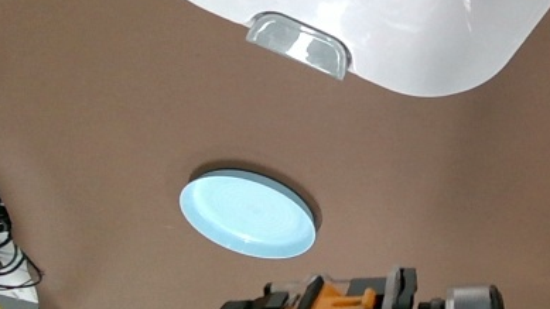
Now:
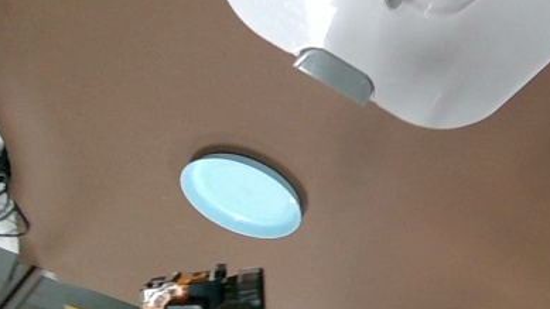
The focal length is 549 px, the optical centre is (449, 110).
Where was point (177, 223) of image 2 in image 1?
[189, 253]
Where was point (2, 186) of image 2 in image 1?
[5, 236]
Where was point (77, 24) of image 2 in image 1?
[35, 45]
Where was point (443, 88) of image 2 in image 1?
[435, 41]
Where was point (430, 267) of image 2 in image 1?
[466, 269]
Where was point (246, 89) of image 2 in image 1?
[229, 93]
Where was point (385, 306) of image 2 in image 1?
out of view
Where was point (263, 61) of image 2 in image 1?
[241, 57]
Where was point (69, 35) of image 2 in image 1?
[30, 59]
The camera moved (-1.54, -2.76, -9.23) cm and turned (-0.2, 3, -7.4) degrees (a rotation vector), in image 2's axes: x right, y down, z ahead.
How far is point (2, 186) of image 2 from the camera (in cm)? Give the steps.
Match in image 1: (5, 236)
Lens distortion: too large to triangulate
Depth by eye ≈ 92.8 cm
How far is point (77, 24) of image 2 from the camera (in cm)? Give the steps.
Match in image 1: (35, 45)
Lens distortion: too large to triangulate
Depth by eye ≈ 65.3 cm
